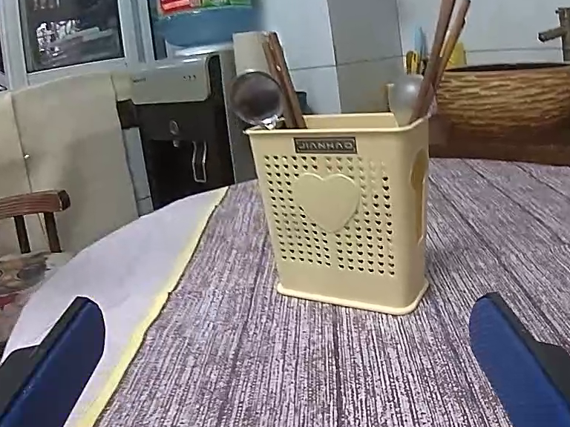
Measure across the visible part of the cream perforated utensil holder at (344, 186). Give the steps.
True size ≈ 16.7 cm
Opposite edges: (337, 115), (337, 304)
Size in pixels = 304 - 115 = 189 px
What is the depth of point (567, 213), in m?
0.475
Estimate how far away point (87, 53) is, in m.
1.165
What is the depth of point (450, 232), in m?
0.491
